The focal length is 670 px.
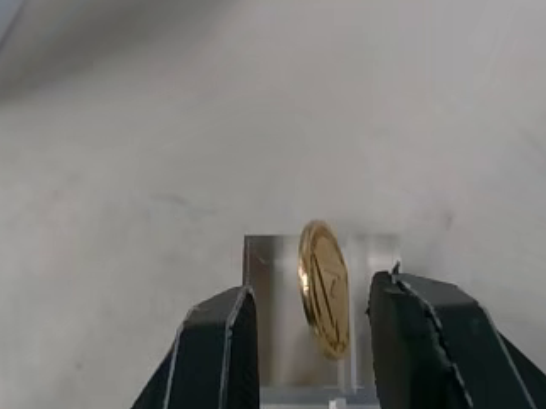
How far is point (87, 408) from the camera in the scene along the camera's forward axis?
117mm

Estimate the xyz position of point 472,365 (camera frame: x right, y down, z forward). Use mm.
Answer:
(21, 17, 69)

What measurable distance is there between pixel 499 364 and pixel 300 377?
0.044 meters

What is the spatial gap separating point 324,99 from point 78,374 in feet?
0.265

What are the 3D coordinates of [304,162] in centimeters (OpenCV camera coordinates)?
(0.7, -0.9, 14.6)

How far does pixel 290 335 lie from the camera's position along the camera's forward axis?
0.110 m

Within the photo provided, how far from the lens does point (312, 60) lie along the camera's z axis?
6.37 inches

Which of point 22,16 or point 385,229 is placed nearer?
point 385,229

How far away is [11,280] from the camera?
0.130 meters

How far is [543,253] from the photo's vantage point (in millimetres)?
135

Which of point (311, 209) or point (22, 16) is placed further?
point (22, 16)

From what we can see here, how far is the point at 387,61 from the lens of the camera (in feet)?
0.530

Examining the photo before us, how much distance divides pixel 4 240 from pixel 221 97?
0.188 ft

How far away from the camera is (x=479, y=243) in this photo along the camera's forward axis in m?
0.136

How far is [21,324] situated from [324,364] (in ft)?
0.195

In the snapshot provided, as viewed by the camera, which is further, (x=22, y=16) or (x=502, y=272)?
(x=22, y=16)

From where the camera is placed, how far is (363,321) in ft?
0.367
